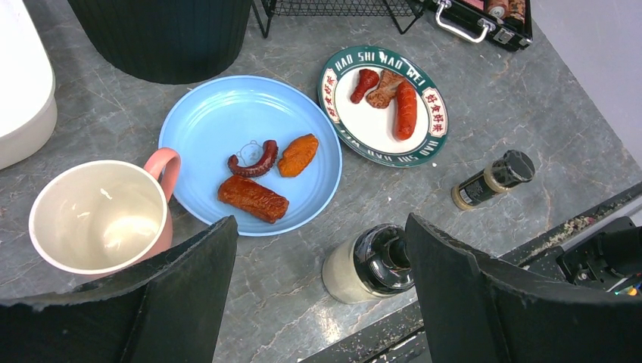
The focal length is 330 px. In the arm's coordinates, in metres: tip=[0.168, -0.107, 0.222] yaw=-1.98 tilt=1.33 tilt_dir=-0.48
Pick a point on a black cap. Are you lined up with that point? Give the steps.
Black cap: pixel (366, 265)
Where the gripper would land, going straight down: (263, 285)
Offset right in the picture ≈ 0.071 m
Offset up in the picture ≈ 0.006 m
Picture right, in the arm's axes = (cos(yaw), sin(yaw)) = (cos(-1.98), sin(-1.98)) = (-0.398, -0.917)
Picture up, in the arm's axes = (-sin(yaw), cos(yaw)) = (0.917, -0.398)
Move = offset right * picture right + offset up * picture up = 0.071 * (-0.398, -0.917) + 0.006 * (0.917, -0.398) = (-0.023, -0.067) m
Goal = tip + move = (0.168, -0.107) + (-0.023, -0.067) = (0.145, -0.174) m
Distance to move = sqrt((-0.023)^2 + (-0.067)^2) = 0.071 m
Lined up (within 0.02 m)? 0.071 >= 0.02, so no
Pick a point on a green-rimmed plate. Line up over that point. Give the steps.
Green-rimmed plate: pixel (371, 132)
Where the gripper would land, going straight down: (263, 285)
Offset right in the picture ≈ 0.129 m
Offset up in the picture ≈ 0.205 m
Picture right, in the arm's axes = (cos(yaw), sin(yaw)) = (cos(-1.98), sin(-1.98)) = (-0.398, -0.917)
Picture up, in the arm's axes = (-sin(yaw), cos(yaw)) = (0.917, -0.398)
Move = offset right * picture right + offset up * picture up = 0.129 * (-0.398, -0.917) + 0.205 * (0.917, -0.398) = (0.137, -0.200) m
Goal = tip + move = (0.168, -0.107) + (0.137, -0.200) = (0.305, -0.307) m
Distance to move = sqrt(0.137^2 + (-0.200)^2) = 0.242 m
Lined up before moving (within 0.02 m)? 0.242 >= 0.02, so no
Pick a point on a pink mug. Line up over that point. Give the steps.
Pink mug: pixel (98, 219)
Where the gripper would land, going straight down: (263, 285)
Offset right in the picture ≈ -0.149 m
Offset up in the picture ≈ 0.043 m
Picture right, in the arm's axes = (cos(yaw), sin(yaw)) = (cos(-1.98), sin(-1.98)) = (-0.398, -0.917)
Picture up, in the arm's axes = (-sin(yaw), cos(yaw)) = (0.917, -0.398)
Move = offset right * picture right + offset up * picture up = -0.149 * (-0.398, -0.917) + 0.043 * (0.917, -0.398) = (0.099, 0.120) m
Goal = tip + move = (0.168, -0.107) + (0.099, 0.120) = (0.267, 0.013) m
Distance to move = sqrt(0.099^2 + 0.120^2) = 0.156 m
Lined up before moving (within 0.02 m)? 0.156 >= 0.02, so no
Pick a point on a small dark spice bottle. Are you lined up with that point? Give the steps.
Small dark spice bottle: pixel (492, 179)
Where the gripper would land, going straight down: (263, 285)
Offset right in the picture ≈ 0.250 m
Offset up in the picture ≈ 0.120 m
Picture right, in the arm's axes = (cos(yaw), sin(yaw)) = (cos(-1.98), sin(-1.98)) = (-0.398, -0.917)
Picture up, in the arm's axes = (-sin(yaw), cos(yaw)) = (0.917, -0.398)
Move = offset right * picture right + offset up * picture up = 0.250 * (-0.398, -0.917) + 0.120 * (0.917, -0.398) = (0.011, -0.277) m
Goal = tip + move = (0.168, -0.107) + (0.011, -0.277) = (0.179, -0.384) m
Distance to move = sqrt(0.011^2 + (-0.277)^2) = 0.277 m
Lined up (within 0.02 m)? 0.277 >= 0.02, so no
